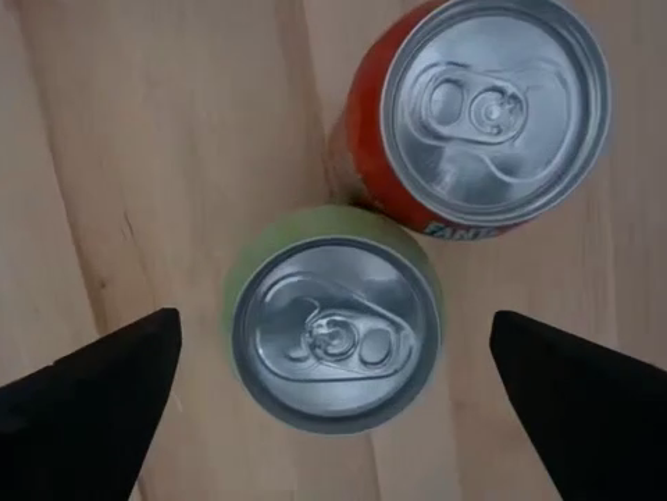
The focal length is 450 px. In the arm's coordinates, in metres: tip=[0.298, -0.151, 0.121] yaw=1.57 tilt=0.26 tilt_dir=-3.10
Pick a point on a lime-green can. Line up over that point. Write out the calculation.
Lime-green can: at (331, 334)
Spot straight below the gripper: (340, 328)
Offset right in the picture ≈ -0.002 m
Offset up in the picture ≈ -0.001 m
Picture right, in the arm's axes = (cos(yaw), sin(yaw)) = (cos(1.57), sin(1.57)) = (0.001, 1.000)
Picture up, in the arm's axes = (-sin(yaw), cos(yaw)) = (-1.000, 0.001)
Move = offset right × picture right + offset up × picture up = -0.002 × (0.001, 1.000) + (-0.001) × (-1.000, 0.001) = (0.001, -0.002) m
Goal = tip + move = (0.298, -0.151) + (0.001, -0.002) = (0.299, -0.153) m
Length of the move = √(0.001² + (-0.002)²) = 0.002 m
Lined up to begin with (within 0.02 m)? 0.002 < 0.02, so yes
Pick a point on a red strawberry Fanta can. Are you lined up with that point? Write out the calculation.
Red strawberry Fanta can: at (480, 113)
Spot straight below the gripper: (340, 328)
Offset right in the picture ≈ 0.033 m
Offset up in the picture ≈ 0.053 m
Picture right, in the arm's axes = (cos(yaw), sin(yaw)) = (cos(1.57), sin(1.57)) = (0.001, 1.000)
Picture up, in the arm's axes = (-sin(yaw), cos(yaw)) = (-1.000, 0.001)
Move = offset right × picture right + offset up × picture up = 0.033 × (0.001, 1.000) + 0.053 × (-1.000, 0.001) = (-0.053, 0.033) m
Goal = tip + move = (0.298, -0.151) + (-0.053, 0.033) = (0.245, -0.118) m
Length of the move = √((-0.053)² + 0.033²) = 0.062 m
Lined up (within 0.02 m)? 0.062 ≥ 0.02, so no
